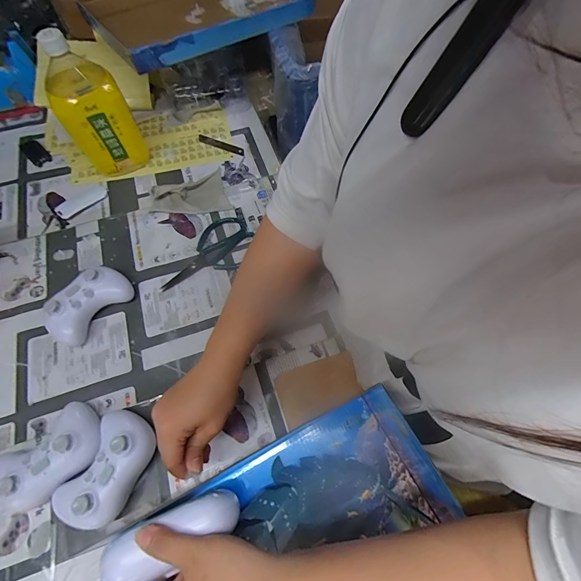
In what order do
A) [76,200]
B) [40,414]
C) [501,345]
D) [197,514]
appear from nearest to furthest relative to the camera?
1. [501,345]
2. [197,514]
3. [40,414]
4. [76,200]

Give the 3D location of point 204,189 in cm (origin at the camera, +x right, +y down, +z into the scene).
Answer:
(-14.8, -17.3, 54.7)

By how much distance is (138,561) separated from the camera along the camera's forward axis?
24.5cm

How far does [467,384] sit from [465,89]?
0.458ft

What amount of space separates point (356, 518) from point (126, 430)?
26.2 cm

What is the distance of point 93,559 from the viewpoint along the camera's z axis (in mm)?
338

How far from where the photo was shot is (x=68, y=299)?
41.9 centimetres

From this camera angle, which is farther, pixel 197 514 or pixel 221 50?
pixel 221 50

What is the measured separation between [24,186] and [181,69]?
0.339 meters

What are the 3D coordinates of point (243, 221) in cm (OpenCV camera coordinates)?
(-7.6, -11.3, 52.2)

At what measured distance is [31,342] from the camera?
1.435 ft

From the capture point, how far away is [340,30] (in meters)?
0.218

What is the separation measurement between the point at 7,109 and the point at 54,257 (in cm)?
39.7

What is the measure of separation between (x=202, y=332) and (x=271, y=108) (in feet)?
1.617

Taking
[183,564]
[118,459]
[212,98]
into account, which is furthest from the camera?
[212,98]

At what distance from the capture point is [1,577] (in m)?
0.332

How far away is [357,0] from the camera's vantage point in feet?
0.661

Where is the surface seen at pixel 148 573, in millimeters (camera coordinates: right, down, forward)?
(-108, 215, 243)

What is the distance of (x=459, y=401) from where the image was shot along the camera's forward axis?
0.541 ft

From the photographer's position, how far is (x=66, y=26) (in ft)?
2.117

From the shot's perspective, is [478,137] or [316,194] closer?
[478,137]

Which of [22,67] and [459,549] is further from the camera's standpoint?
[22,67]

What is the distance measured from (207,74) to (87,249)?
0.385 m
